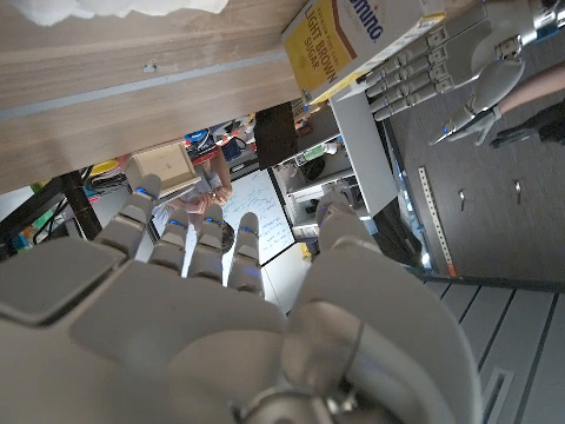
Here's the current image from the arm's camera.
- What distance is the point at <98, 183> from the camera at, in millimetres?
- 819 mm
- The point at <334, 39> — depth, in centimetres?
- 31.3 cm
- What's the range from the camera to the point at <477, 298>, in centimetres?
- 210.4 cm
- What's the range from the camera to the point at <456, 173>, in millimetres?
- 2049 mm
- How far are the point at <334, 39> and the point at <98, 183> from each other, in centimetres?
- 85.1 cm
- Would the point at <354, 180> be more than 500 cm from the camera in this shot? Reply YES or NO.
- NO
